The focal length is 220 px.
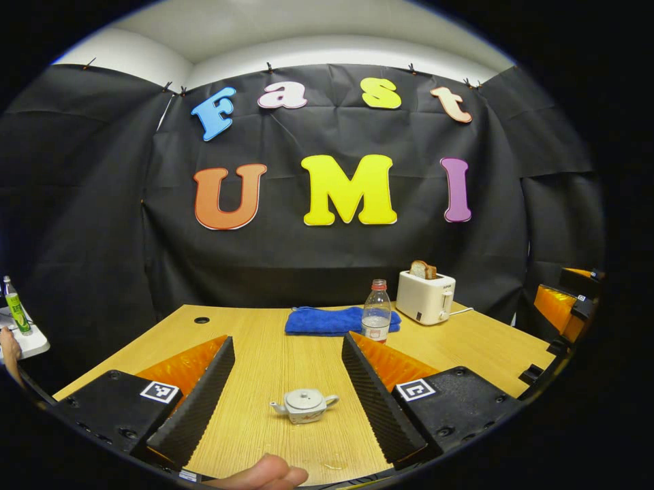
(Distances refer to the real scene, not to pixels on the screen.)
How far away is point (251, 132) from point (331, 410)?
107.1 cm

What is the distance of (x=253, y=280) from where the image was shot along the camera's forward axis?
74.7 cm

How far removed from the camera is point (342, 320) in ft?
2.009

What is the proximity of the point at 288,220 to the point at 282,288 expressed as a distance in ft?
0.920

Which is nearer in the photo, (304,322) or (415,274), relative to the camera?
(304,322)

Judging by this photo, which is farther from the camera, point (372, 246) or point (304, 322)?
point (372, 246)

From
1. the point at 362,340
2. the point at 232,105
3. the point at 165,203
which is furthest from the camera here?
the point at 232,105

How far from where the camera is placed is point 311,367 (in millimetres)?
408

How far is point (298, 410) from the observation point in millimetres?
213

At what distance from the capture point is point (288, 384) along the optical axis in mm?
339

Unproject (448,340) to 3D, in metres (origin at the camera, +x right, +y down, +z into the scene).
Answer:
(0.353, 0.292, 0.482)

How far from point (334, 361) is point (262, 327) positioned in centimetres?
27.1

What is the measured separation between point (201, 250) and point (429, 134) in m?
1.159

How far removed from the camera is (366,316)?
395 mm

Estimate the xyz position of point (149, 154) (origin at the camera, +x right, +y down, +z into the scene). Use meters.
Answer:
(-0.812, -0.507, 0.687)

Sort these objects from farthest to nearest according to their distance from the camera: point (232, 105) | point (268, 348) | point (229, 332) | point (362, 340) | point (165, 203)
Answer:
1. point (232, 105)
2. point (165, 203)
3. point (229, 332)
4. point (268, 348)
5. point (362, 340)

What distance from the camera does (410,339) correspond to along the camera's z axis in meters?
0.519

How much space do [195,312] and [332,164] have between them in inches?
31.91

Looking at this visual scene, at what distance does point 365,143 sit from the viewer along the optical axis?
0.792m

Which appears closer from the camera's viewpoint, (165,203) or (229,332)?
(229,332)

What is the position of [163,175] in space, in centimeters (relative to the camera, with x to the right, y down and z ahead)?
(-70.2, -35.9, 71.0)

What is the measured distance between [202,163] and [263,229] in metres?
0.445

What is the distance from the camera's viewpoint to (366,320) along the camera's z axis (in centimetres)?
39.4
